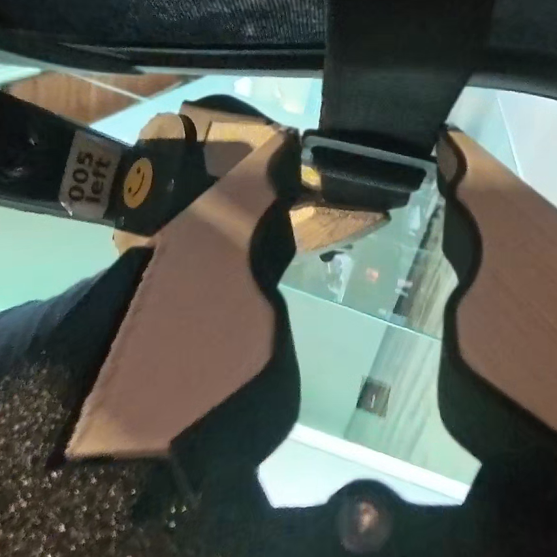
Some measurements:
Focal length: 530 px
Query: How much is the distance from point (259,358) to the small black buckle at (365,160)? Answer in centimeters.
Result: approximately 8.0 centimetres
Query: camera to the small black buckle at (365,160) distance pls
Answer in centimeters.
Result: approximately 13.8 centimetres
Query: distance camera point (377,243)
Answer in centimeters.
Result: approximately 409.7 centimetres
Query: How far is point (371,91) from me, looking through this camera? Answer in centimeters.
Result: approximately 10.9 centimetres
